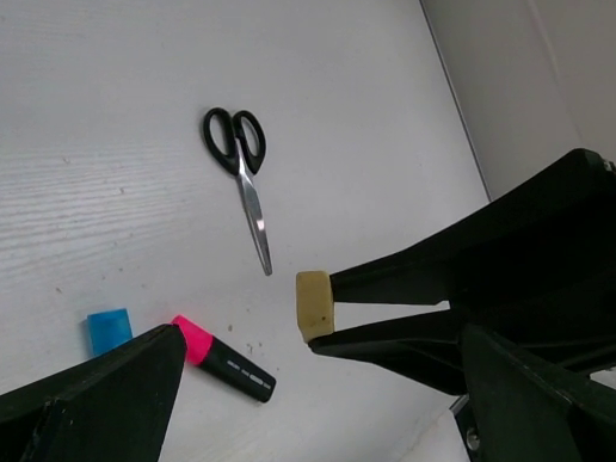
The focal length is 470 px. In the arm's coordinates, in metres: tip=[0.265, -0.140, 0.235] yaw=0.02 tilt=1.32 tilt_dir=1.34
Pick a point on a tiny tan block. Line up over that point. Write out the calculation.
Tiny tan block: pixel (314, 284)
Spot straight below the gripper: (92, 389)
Error right in the picture: about 0.010 m
Error up in the picture: about 0.023 m
Picture right, in the arm's axes = (cos(yaw), sin(yaw)) = (cos(0.02), sin(0.02)) = (1.000, 0.020)
Picture up, in the arm's axes = (-sin(yaw), cos(yaw)) = (-0.020, 1.000)
Move = error right * picture right + error up * picture up = 0.010 * (1.000, 0.020) + 0.023 * (-0.020, 1.000) = (0.010, 0.023) m
Target = tip + move = (0.265, -0.140) + (0.010, 0.023) = (0.275, -0.117) m
Distance to move = sqrt(0.010^2 + 0.023^2) = 0.025 m
Lined up before the move (within 0.02 m)? 0.025 >= 0.02, so no
